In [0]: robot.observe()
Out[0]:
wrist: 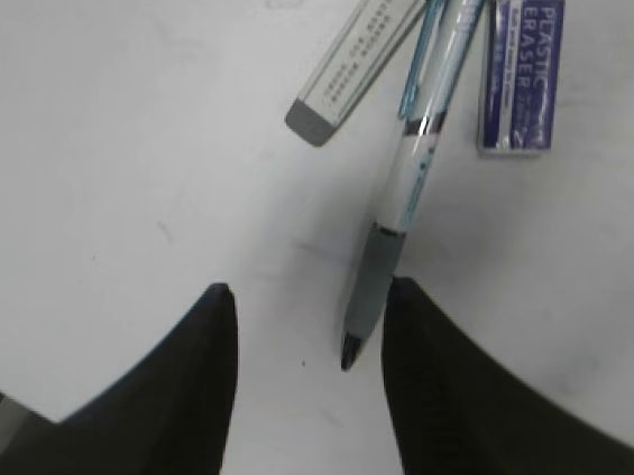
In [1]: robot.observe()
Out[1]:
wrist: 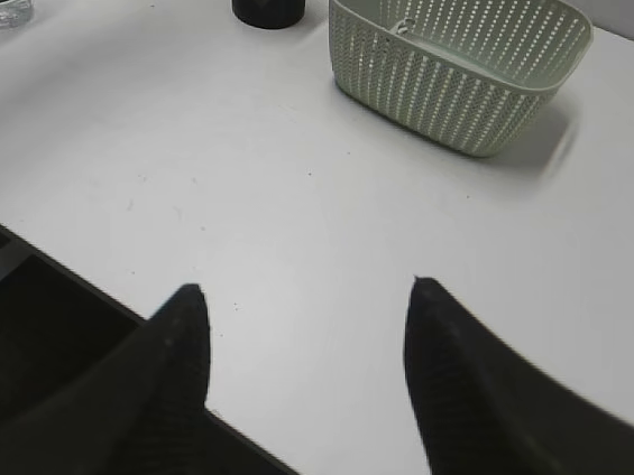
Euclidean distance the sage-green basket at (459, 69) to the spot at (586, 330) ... 20.2 centimeters
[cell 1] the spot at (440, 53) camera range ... 54.8 centimeters
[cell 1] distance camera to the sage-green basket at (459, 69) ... 39.6 centimeters
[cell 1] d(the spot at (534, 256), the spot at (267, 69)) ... 28.6 centimeters
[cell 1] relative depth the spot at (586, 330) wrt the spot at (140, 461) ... 30.3 centimeters
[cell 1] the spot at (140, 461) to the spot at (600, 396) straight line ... 35.0 centimeters
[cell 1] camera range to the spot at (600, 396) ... 35.3 centimeters
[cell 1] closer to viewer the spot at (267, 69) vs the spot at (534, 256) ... the spot at (534, 256)
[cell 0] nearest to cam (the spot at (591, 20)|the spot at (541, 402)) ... the spot at (541, 402)
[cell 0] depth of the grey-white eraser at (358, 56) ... 16.2 centimeters
